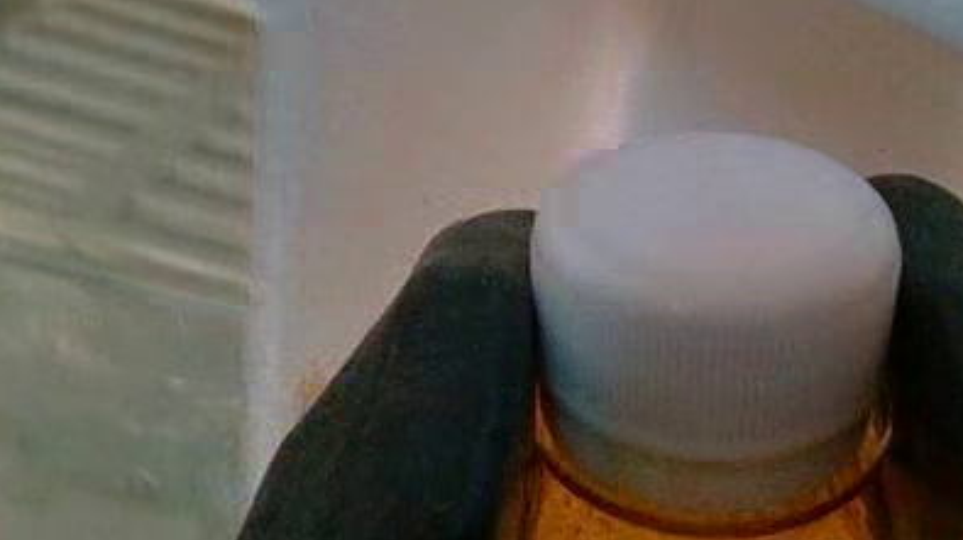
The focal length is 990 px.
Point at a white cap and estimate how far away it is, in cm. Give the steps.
Pixel: (717, 274)
Opposite edges: (536, 299), (893, 299)
Size in pixels = 893 - 536 = 357 px
True size: about 2.6 cm
Depth = focal length * true size / size in pixels = 990 * 2.6 / 357 = 7.2 cm
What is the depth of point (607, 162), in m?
0.08
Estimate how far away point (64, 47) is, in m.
0.60
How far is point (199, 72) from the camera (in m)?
0.60
